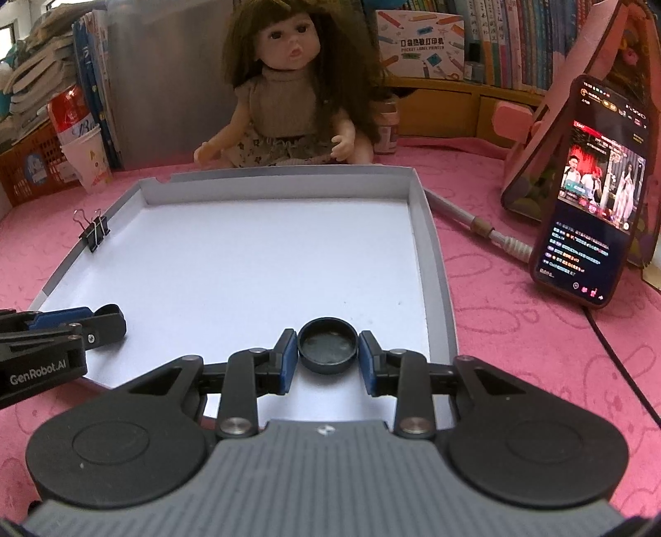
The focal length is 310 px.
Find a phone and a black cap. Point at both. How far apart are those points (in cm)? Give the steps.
Phone: pixel (583, 241), depth ≈ 16.4 cm
Black cap: pixel (326, 342), depth ≈ 15.8 cm
Offset in the image plane ≈ 19.3 cm
Depth offset = 16.4 − 15.8 = 0.6 cm
Total distance = √(offset in the image plane² + depth offset²) = √(19.3² + 0.6²) = 19.3 cm
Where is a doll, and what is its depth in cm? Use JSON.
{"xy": [304, 71], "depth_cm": 28.2}
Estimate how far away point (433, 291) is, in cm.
17.7
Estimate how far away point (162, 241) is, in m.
0.261
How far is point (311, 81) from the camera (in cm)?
29.0
